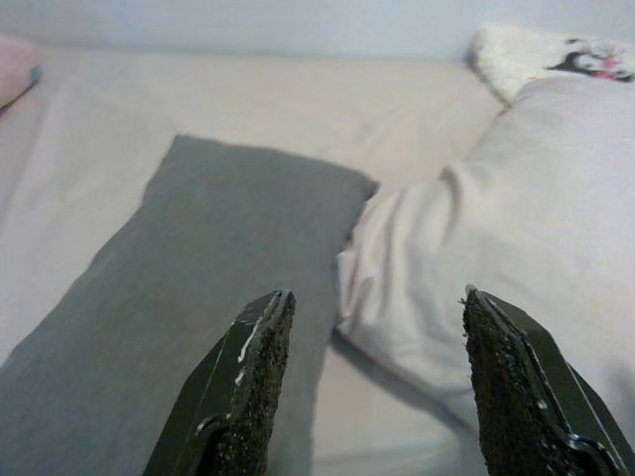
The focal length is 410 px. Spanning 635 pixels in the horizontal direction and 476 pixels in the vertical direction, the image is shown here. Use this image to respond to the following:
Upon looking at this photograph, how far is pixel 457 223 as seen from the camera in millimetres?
392

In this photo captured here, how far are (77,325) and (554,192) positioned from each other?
1.424 ft

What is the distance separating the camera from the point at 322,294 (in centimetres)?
36.1

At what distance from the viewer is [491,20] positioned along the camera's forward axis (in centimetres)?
95.8

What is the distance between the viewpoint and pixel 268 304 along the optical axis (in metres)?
0.10

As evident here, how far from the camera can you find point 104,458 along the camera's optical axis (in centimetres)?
27.2

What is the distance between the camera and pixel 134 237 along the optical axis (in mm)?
374

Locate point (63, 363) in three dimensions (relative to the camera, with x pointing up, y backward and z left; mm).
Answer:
(-90, -300, 187)

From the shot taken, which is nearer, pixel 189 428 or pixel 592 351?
pixel 189 428

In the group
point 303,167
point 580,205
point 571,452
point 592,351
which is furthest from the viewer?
point 303,167

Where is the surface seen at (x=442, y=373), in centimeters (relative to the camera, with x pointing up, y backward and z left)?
(-11.4, -35.0, -10.4)

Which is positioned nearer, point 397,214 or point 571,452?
point 571,452

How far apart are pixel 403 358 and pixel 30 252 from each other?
436mm

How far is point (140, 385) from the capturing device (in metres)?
0.29

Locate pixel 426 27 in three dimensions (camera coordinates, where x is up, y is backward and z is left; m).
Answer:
(0.492, -0.945, -0.245)

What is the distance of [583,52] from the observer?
37.43 inches

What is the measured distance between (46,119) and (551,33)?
1.10 m

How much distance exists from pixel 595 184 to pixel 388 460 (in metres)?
0.33

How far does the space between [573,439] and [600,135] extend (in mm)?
482

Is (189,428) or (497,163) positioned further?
(497,163)

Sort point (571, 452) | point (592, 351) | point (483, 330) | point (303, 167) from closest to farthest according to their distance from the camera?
point (571, 452), point (483, 330), point (592, 351), point (303, 167)

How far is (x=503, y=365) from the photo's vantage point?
0.280ft

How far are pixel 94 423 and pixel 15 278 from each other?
10.53 inches
